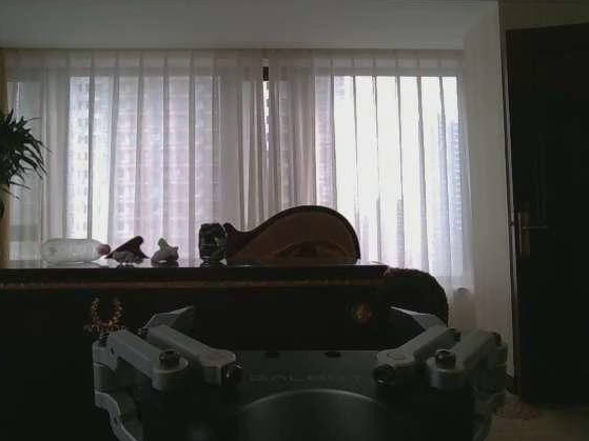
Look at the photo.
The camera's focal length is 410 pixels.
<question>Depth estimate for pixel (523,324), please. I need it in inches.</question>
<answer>Around 87.4 inches</answer>
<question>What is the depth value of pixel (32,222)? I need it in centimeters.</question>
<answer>Around 300.9 centimeters</answer>
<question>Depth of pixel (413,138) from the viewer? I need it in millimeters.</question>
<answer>Around 3280 millimeters</answer>
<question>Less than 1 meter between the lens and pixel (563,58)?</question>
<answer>No</answer>
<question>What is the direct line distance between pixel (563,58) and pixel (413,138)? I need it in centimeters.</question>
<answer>Around 115.8 centimeters</answer>
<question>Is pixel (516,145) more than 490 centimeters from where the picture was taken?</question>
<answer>No</answer>
